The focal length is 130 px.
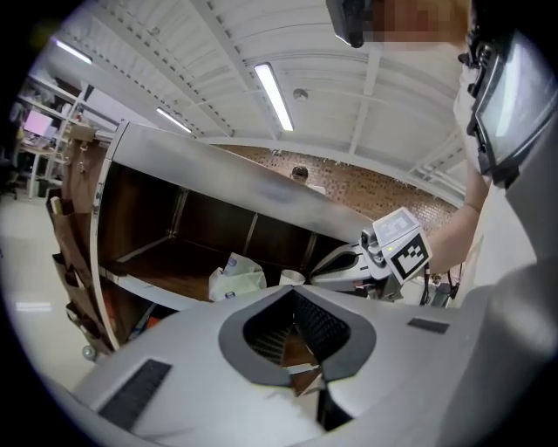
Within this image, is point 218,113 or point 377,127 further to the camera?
point 218,113

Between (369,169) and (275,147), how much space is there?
188.3 centimetres

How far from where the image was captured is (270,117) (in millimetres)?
2065

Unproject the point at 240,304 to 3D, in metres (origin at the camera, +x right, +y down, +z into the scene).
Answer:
(-0.029, 0.054, 0.075)

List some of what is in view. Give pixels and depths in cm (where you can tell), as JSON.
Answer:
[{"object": "white bag", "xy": [235, 278], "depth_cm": 28.7}, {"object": "small cup", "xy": [291, 278]}]

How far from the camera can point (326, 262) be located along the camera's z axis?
22.2cm

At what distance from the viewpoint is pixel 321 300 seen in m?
0.08

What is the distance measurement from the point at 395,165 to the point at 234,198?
2.91 metres

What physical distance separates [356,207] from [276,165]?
1.69 meters

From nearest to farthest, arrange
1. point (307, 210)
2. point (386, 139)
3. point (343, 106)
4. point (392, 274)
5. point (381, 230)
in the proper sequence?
1. point (392, 274)
2. point (381, 230)
3. point (307, 210)
4. point (343, 106)
5. point (386, 139)

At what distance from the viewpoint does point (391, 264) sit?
13.2 cm

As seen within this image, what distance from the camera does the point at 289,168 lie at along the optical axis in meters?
2.44

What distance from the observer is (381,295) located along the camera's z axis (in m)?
0.16

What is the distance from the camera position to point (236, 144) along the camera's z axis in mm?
2749

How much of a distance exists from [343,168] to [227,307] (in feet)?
8.50

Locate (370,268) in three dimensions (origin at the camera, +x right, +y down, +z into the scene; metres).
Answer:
(0.124, 0.068, 0.163)

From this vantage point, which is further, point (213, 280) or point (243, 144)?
point (243, 144)

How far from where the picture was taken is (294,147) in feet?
7.96
